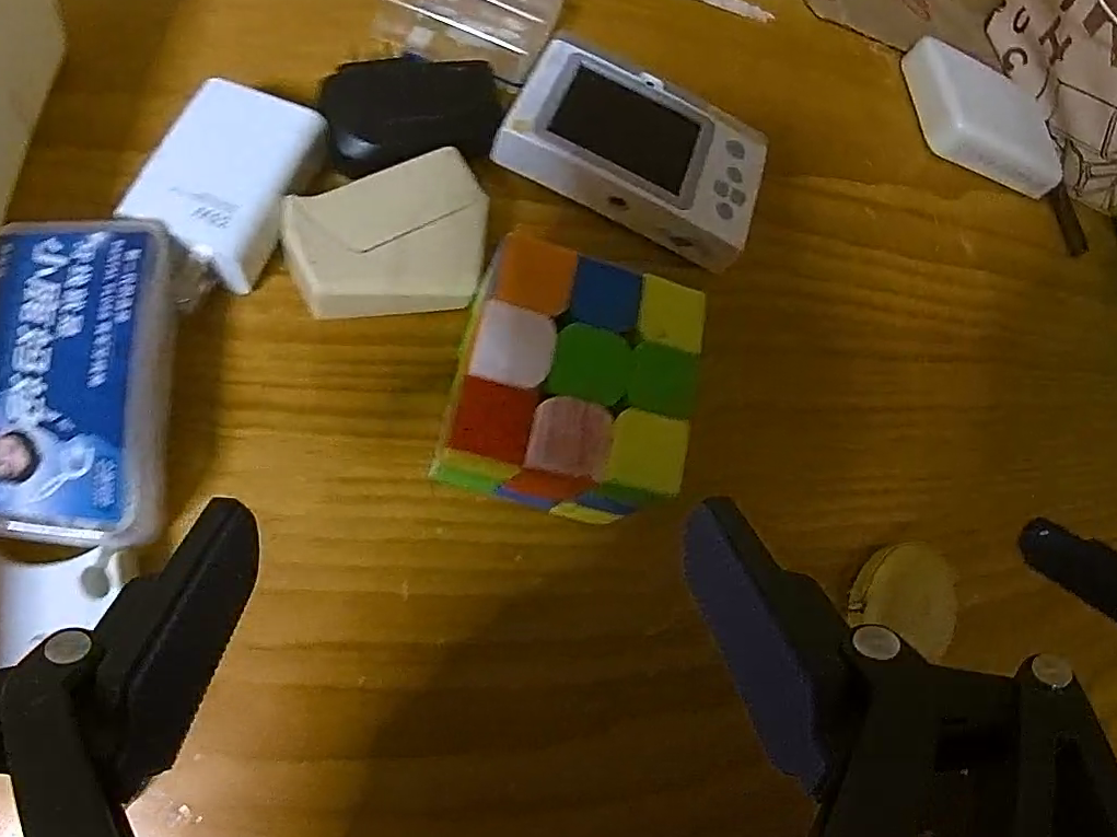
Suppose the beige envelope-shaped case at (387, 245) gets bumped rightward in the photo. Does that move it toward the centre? Yes.
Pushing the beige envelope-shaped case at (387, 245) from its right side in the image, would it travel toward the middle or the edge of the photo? The edge.
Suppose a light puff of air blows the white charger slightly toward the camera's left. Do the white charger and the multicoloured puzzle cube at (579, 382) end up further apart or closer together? Further apart.
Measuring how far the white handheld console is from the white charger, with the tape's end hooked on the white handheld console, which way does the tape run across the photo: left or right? Left.
